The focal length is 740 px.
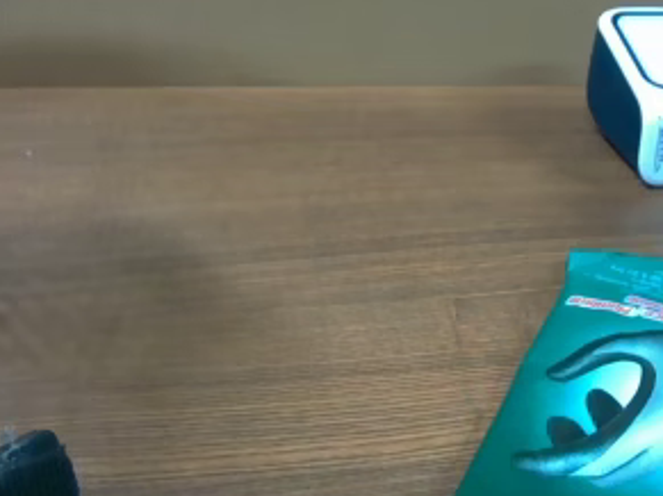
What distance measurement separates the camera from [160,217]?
451mm

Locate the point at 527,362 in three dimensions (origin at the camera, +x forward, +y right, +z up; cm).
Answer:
(31.4, 8.5, -5.0)

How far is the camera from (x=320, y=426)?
31.6 centimetres

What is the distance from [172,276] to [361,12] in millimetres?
282

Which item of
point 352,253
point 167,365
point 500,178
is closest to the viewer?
point 167,365

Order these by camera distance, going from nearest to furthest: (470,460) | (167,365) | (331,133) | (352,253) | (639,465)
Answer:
(639,465) < (470,460) < (167,365) < (352,253) < (331,133)

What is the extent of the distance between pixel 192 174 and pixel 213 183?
0.063 ft

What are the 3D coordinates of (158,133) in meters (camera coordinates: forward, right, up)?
(0.539, -0.118, 0.081)

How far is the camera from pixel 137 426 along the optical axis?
0.32 meters

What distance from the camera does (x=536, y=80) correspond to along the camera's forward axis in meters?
0.61

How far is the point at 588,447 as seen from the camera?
270 mm

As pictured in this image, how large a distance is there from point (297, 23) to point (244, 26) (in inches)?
1.56

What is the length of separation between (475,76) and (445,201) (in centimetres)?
19.3

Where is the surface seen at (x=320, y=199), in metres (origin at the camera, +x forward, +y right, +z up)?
(0.462, -0.005, 0.030)

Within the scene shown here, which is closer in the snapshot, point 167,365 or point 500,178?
point 167,365

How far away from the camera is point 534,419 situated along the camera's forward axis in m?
0.29

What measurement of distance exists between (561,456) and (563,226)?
0.20 metres

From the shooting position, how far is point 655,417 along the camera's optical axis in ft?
0.90

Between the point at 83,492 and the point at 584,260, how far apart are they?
247 millimetres

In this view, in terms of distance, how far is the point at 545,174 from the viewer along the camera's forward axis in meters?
0.48

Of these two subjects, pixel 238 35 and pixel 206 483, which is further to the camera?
pixel 238 35

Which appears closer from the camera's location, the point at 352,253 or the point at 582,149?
the point at 352,253

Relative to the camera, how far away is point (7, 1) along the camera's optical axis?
568 millimetres
